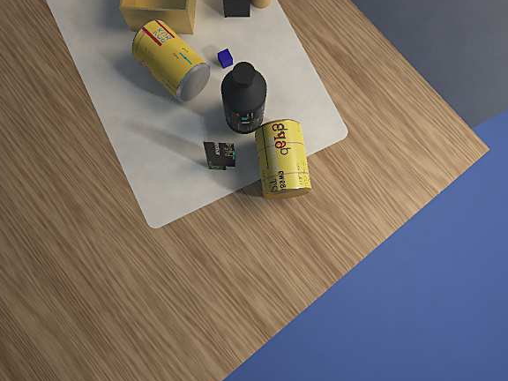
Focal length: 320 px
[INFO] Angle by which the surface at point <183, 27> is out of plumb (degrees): 0°
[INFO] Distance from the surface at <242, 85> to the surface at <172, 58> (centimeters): 14 centimeters
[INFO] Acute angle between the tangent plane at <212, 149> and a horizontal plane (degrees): 78°
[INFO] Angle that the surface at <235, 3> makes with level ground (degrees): 90°
